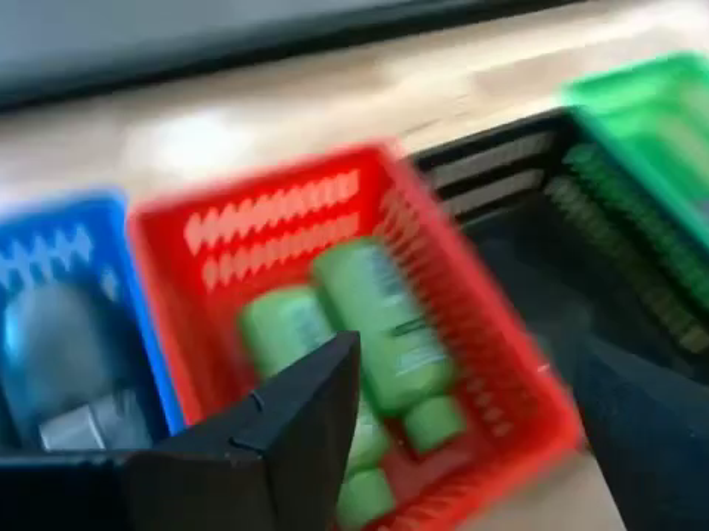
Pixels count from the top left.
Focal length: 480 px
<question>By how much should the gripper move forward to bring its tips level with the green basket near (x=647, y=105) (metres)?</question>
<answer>It's 0.278 metres.</answer>
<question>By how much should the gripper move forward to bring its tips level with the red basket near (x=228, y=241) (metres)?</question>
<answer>It's 0.119 metres.</answer>
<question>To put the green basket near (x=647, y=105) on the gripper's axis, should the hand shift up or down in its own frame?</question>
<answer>It's up in the gripper's frame.</answer>
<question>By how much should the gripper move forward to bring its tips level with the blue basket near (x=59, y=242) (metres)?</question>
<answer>It's 0.106 metres.</answer>
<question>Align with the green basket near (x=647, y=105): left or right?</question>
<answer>I'd say right.</answer>
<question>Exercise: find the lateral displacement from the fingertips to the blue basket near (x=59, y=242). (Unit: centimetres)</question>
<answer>It comes to 17.3 centimetres left.</answer>
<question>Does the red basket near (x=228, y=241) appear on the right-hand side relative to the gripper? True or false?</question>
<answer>False</answer>
